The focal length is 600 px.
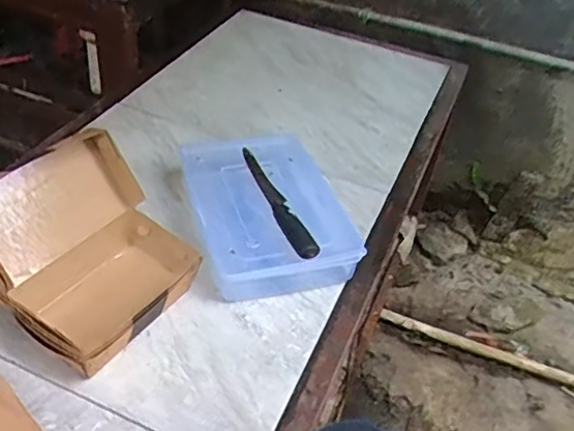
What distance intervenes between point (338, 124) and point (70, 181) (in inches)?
20.26

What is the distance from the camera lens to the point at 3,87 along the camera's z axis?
5.039ft

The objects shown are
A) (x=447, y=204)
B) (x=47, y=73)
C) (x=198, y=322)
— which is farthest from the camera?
(x=447, y=204)

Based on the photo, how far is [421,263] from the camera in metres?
1.682

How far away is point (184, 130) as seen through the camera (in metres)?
1.002

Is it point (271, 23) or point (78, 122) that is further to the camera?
point (271, 23)

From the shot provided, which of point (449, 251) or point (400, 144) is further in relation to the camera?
point (449, 251)

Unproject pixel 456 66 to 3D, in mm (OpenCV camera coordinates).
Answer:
(375, -329, 1339)

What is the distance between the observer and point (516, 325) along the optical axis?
1627mm

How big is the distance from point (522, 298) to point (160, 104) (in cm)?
114.0

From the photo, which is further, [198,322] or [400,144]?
[400,144]

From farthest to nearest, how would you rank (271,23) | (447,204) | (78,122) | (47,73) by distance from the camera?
(447,204) → (47,73) → (271,23) → (78,122)

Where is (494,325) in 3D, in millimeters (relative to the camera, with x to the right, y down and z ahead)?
(553, 293, 1613)

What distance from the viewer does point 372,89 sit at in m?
1.138

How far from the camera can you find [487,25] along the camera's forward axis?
4.661ft

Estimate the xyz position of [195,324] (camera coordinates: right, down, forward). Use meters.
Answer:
(-0.106, 0.127, 0.693)

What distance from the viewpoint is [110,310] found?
2.250 feet

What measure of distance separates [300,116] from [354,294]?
0.400 m

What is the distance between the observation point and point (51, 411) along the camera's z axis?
1.956ft

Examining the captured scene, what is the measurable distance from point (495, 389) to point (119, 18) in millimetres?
1176

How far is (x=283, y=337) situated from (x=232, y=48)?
71.5 centimetres

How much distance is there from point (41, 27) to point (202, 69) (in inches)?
24.19

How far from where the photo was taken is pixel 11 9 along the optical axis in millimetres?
1472
